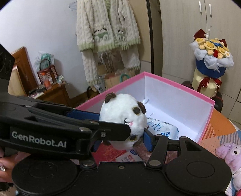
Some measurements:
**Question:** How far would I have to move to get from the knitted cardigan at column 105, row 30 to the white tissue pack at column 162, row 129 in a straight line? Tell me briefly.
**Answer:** They're about 0.851m apart.

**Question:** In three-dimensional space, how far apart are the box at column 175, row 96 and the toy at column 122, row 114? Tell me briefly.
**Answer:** About 0.196m apart.

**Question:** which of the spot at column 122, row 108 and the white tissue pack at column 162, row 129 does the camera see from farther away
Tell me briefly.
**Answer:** Probably the white tissue pack at column 162, row 129.

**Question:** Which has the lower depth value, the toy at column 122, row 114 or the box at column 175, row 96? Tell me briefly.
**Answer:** Closer: the toy

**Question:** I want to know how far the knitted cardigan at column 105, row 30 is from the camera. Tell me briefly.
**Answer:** Roughly 0.741m.

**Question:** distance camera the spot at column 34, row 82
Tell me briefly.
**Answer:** The depth is 1.059m.

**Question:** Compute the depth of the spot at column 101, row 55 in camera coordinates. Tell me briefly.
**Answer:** Roughly 1.365m from the viewpoint.

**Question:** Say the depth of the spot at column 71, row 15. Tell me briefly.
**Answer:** Around 0.946m.

